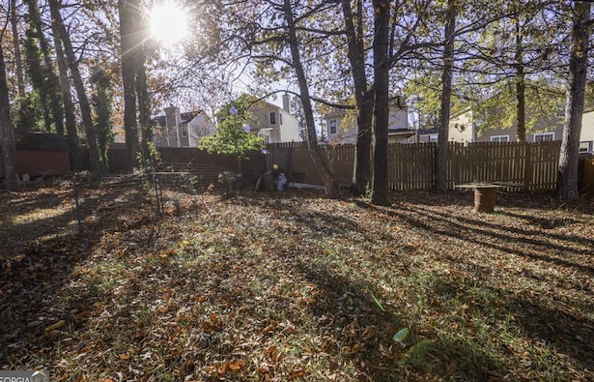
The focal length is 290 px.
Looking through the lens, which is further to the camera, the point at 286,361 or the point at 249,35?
the point at 249,35

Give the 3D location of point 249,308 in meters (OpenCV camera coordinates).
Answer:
(-0.48, 1.19, 2.98)

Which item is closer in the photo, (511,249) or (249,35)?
(511,249)

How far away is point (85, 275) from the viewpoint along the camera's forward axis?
12.3ft

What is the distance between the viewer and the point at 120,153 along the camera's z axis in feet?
65.8

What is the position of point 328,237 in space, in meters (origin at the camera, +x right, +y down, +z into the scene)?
(0.57, 0.82, 5.16)

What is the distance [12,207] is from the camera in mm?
8134

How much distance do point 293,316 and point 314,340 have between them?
0.39 m

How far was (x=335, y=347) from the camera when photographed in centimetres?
241

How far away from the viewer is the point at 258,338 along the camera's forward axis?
252 cm

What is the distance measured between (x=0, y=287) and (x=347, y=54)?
9721 millimetres

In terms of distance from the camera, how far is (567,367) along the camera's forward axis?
2.16 metres

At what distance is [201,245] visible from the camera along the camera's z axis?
479 centimetres

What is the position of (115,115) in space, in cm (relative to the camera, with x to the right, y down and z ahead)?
(-1565, -650, 2533)

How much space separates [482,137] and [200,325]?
2685 centimetres

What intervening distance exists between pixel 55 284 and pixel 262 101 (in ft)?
27.4

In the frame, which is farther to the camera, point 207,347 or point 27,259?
point 27,259

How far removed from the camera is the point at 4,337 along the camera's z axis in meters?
2.56

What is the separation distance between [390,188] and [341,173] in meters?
1.97

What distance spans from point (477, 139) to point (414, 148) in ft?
56.1

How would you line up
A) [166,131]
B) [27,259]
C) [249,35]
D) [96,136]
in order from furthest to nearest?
[166,131], [96,136], [249,35], [27,259]

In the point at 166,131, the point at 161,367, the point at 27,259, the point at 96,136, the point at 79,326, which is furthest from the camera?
the point at 166,131

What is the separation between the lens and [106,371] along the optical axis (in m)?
2.19
